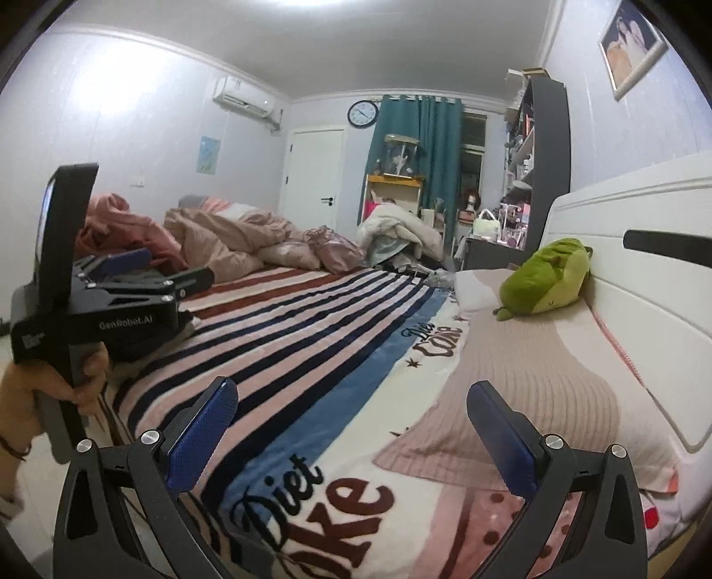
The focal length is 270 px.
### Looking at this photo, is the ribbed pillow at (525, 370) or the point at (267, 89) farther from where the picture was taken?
Of the ribbed pillow at (525, 370) and the point at (267, 89), the more remote from the camera is the point at (267, 89).

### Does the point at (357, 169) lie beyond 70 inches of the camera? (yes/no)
Yes

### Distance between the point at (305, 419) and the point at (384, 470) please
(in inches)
Going straight from the point at (305, 419) to the point at (384, 470) covers 5.5 inches.

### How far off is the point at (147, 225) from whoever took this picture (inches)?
The point at (147, 225) lies at roughly 15.7 inches from the camera.

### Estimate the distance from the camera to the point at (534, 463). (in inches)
The camera is separated from the point at (534, 463) by 2.4 inches.

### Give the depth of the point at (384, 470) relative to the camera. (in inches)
The point at (384, 470) lies at roughly 11.1 inches from the camera.

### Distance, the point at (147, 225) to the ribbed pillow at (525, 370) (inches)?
Measured point to point, the point at (147, 225) and the ribbed pillow at (525, 370) are 28.6 inches apart.

